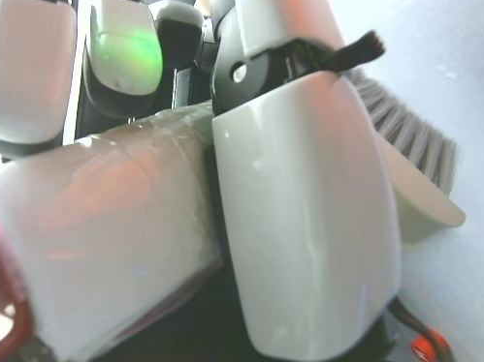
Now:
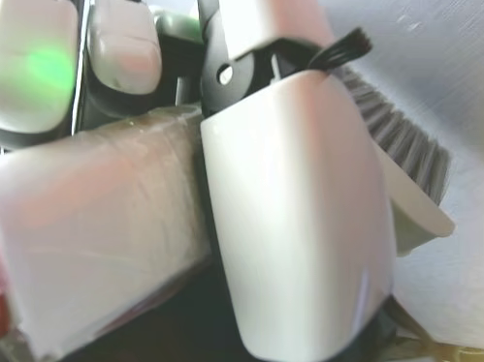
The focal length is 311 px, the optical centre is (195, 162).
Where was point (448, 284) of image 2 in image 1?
out of view
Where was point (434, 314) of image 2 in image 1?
[476, 354]
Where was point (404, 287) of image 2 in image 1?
[448, 321]
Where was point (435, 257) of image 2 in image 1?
[479, 290]
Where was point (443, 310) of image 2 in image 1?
out of view
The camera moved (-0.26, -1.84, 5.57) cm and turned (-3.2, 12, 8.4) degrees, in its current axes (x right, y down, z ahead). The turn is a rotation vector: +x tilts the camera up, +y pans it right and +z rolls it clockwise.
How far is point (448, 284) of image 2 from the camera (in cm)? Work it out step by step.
Match in image 1: out of view, so can't triangulate
Depth by eye ≈ 26.9 cm
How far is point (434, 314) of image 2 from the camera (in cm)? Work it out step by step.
Match in image 1: (476, 354)
Lens distortion: too large to triangulate
Depth by eye ≈ 31.0 cm
